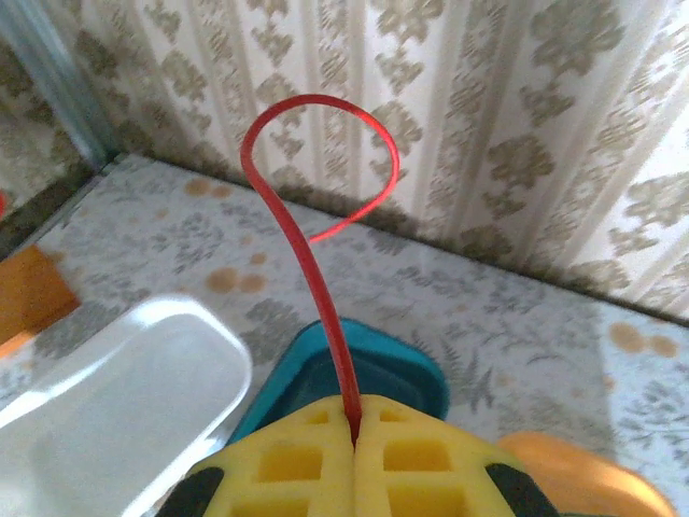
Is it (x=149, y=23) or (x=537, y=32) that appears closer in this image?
(x=537, y=32)

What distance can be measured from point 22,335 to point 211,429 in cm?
28.6

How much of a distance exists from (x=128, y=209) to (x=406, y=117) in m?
0.43

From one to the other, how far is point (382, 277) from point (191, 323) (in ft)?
0.79

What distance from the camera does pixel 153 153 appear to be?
2.282 ft

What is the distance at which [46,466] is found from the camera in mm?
413

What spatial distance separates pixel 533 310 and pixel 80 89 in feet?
2.33

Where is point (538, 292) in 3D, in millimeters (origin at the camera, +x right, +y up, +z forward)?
(242, -43, 530)

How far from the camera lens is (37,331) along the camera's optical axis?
49.5cm

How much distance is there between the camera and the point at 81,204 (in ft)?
2.04

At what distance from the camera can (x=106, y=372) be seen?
45.7cm

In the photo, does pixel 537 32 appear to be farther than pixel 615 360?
No

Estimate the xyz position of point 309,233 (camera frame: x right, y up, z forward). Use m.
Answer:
(-0.053, 0.035, 0.588)

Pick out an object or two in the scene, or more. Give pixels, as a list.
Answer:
- red cable (305, 248)

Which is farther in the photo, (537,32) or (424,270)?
(424,270)

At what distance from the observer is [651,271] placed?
1.572 feet

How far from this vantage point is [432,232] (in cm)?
57.3

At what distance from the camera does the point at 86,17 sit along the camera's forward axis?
0.52m
